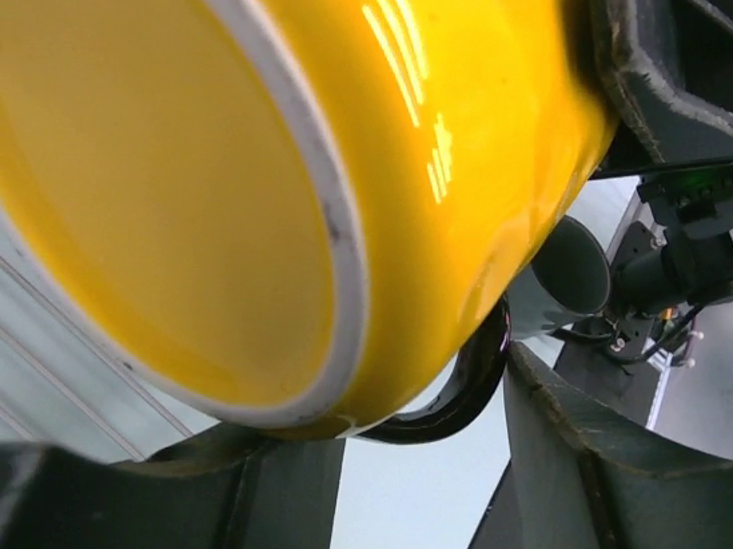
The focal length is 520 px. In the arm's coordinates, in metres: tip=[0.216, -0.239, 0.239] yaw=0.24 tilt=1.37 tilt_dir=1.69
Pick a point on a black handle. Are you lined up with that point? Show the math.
Black handle: at (461, 392)
Spot straight below the gripper: (256, 459)
Offset right in the picture ≈ 0.005 m
Offset up in the picture ≈ -0.014 m (measured in the arm's xy plane; from this camera angle, the point appears above the landing spot)
Picture right, in the arm's axes = (cos(yaw), sin(yaw)) = (cos(0.24), sin(0.24)) = (0.971, 0.238)
Picture up, in the arm's axes = (-sin(yaw), cos(yaw)) = (-0.238, 0.971)
Move = offset right × picture right + offset up × picture up = 0.005 × (0.971, 0.238) + (-0.014) × (-0.238, 0.971) = (0.008, -0.012) m
Goal = tip + move = (0.216, -0.239) + (0.008, -0.012) = (0.224, -0.251) m
Distance to move = √(0.008² + (-0.012)²) = 0.014 m
Lined up (within 0.02 m)? 0.014 < 0.02, so yes
